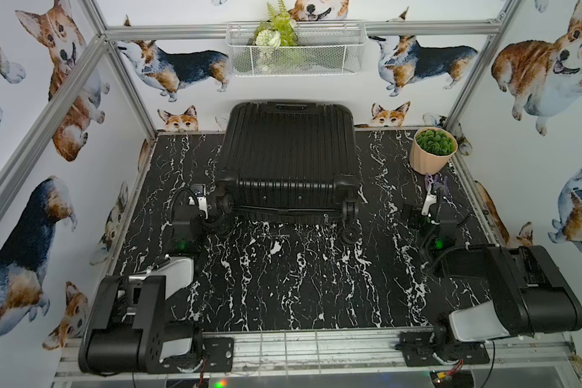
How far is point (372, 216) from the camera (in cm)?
99.9
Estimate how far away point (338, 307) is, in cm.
82.4
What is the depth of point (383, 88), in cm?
114.8
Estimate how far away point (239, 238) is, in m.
0.95
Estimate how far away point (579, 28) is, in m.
0.73
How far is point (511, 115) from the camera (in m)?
0.95
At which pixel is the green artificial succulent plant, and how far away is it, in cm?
(435, 142), 104.7 cm
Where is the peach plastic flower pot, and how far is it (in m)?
(425, 163), 1.039 m
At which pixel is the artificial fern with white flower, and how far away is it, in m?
(269, 39), 0.844 m
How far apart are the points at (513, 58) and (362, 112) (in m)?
0.50
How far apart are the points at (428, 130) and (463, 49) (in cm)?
28.1
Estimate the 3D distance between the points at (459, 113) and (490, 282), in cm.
84.9
